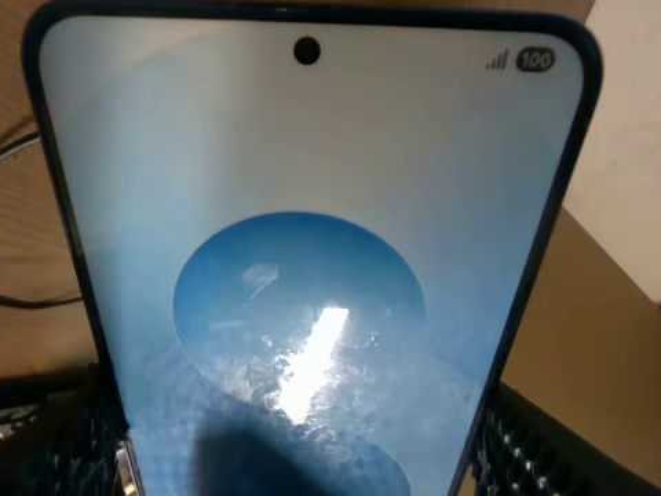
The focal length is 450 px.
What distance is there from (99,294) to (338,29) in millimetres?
56

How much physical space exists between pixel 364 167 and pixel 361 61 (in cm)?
1.4

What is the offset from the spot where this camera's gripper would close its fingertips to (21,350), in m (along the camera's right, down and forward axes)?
(-0.289, 0.065, 0.312)

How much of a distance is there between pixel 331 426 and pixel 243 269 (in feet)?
0.13

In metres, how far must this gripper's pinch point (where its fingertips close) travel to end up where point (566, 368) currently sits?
0.90

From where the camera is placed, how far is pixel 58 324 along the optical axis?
405mm

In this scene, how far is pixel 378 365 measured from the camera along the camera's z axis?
81 mm

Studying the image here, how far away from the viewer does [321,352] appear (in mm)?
80

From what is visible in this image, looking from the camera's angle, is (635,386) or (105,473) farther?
(635,386)

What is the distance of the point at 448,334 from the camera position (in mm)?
78

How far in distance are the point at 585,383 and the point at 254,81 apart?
0.95 m

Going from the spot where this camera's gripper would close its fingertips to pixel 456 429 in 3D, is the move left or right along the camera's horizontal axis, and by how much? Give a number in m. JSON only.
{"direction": "right", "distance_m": 0.032}

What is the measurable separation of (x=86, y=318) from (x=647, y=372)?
908 mm

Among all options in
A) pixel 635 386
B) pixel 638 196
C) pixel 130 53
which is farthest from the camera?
pixel 635 386

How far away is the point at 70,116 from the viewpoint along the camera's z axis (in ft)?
0.20

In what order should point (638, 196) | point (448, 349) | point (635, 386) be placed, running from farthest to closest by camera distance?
point (635, 386) → point (638, 196) → point (448, 349)

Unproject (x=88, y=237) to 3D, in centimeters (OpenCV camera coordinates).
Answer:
(-3.9, -0.2, 6.9)

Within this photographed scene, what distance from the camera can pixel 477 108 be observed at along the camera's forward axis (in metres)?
0.06

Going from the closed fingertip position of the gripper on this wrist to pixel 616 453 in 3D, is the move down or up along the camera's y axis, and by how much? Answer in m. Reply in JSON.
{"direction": "down", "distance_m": 0.326}

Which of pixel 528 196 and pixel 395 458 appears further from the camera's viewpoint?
pixel 395 458

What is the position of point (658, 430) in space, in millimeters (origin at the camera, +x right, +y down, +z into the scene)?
(563, 314, 799)

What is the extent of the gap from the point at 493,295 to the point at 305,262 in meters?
0.03

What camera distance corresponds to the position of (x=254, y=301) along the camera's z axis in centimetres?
7.5

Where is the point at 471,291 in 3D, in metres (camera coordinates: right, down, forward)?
(0.023, 0.007, 0.074)

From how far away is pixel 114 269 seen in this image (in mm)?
72

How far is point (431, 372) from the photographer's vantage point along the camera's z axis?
0.269 feet

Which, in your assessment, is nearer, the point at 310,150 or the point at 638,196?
the point at 310,150
